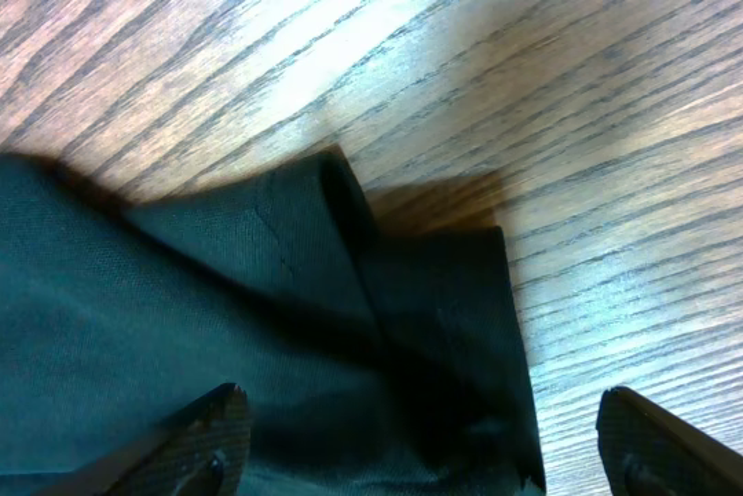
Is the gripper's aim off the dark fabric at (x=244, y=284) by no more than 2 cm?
Nope.
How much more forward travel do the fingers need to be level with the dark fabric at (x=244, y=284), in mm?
53
